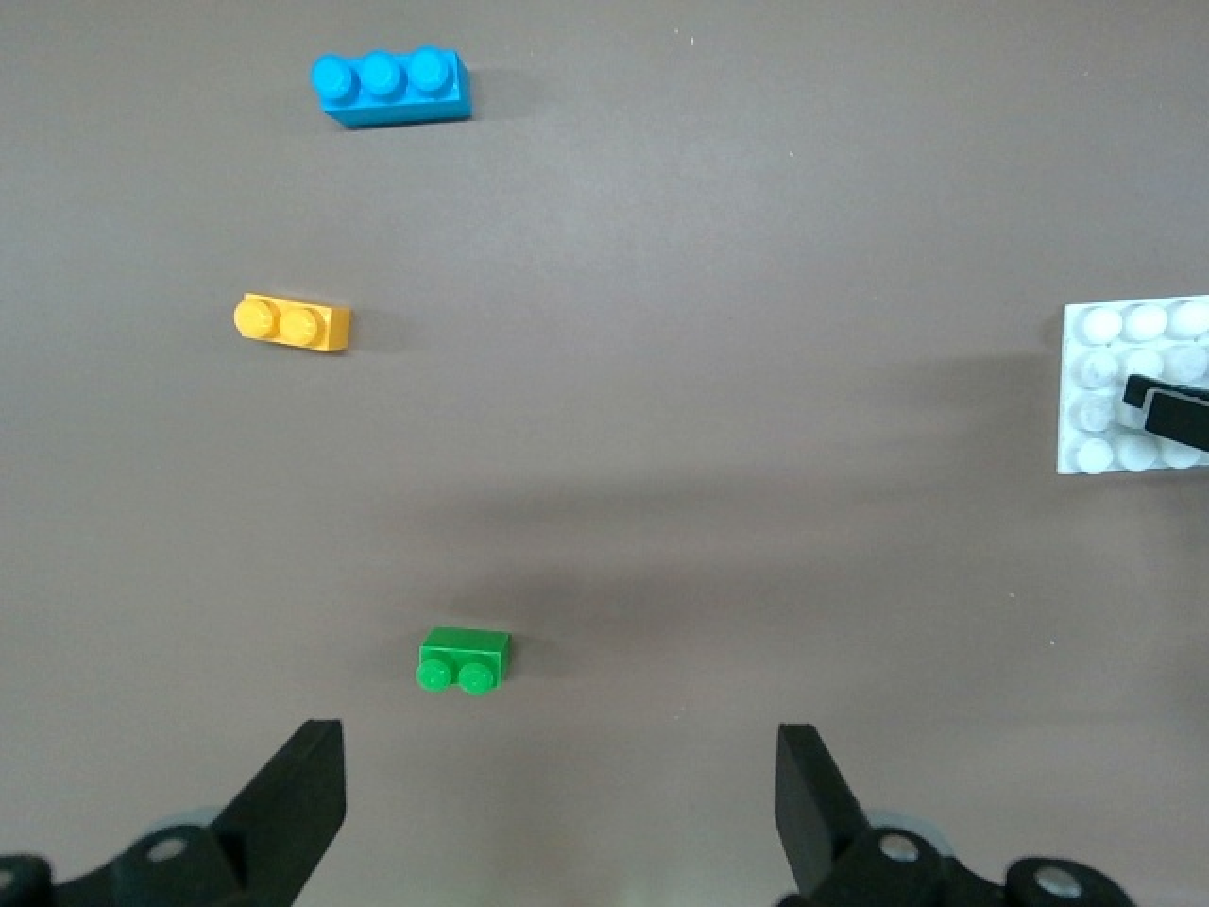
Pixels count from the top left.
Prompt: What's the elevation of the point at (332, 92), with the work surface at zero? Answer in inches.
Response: 1.9 inches

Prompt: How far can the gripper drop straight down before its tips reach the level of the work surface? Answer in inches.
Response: 15.9 inches

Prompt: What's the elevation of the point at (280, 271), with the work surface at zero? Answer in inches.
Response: 0.0 inches

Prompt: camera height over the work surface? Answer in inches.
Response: 21.8 inches

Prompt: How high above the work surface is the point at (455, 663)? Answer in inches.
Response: 1.5 inches

